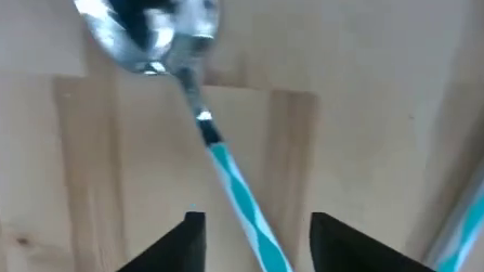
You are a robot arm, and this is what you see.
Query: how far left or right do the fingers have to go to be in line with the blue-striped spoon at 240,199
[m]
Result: left 0.007 meters
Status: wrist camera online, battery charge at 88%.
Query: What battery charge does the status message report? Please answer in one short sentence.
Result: The reported battery charge is 88%.
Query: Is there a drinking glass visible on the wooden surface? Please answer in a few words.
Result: No, there is none.
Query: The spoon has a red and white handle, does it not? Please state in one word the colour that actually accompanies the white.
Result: Turquoise.
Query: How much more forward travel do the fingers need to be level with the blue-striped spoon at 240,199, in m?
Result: 0.029 meters
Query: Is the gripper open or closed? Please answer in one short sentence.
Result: The gripper is open.
